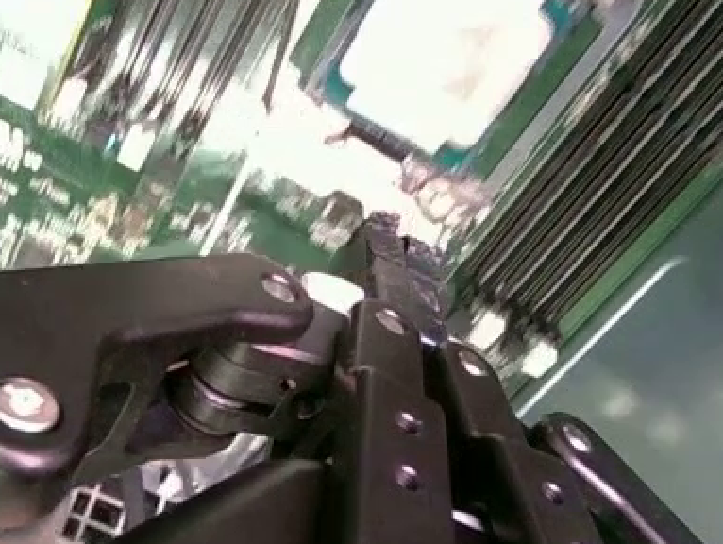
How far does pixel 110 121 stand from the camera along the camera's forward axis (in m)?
0.198

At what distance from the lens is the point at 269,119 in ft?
0.693

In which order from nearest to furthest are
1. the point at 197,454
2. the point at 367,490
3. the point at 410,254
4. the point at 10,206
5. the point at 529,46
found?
1. the point at 367,490
2. the point at 197,454
3. the point at 410,254
4. the point at 529,46
5. the point at 10,206

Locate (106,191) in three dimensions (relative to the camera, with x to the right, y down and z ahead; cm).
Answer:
(-7.7, -2.4, 22.4)

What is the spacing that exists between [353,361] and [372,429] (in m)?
0.019

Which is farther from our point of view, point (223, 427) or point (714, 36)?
point (714, 36)

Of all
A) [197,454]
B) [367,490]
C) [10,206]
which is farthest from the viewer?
[10,206]

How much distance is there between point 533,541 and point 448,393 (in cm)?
3.4

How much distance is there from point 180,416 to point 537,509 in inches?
2.04

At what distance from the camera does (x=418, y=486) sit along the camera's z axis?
0.267 ft

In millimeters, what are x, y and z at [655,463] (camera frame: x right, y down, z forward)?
(75, 49, 192)

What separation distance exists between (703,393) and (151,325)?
0.152 meters

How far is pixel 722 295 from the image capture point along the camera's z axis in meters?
0.203

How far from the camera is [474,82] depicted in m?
0.200

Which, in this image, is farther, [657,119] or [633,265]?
[633,265]

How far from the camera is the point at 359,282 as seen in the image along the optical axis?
146mm

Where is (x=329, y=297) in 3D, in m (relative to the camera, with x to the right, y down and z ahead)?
(-0.006, 0.005, 0.136)

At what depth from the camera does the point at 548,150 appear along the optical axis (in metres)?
0.217

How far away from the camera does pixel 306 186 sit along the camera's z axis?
0.223 m

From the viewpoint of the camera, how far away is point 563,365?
0.247m

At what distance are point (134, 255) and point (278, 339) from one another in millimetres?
140

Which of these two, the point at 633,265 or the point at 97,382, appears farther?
the point at 633,265

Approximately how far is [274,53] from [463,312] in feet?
0.299
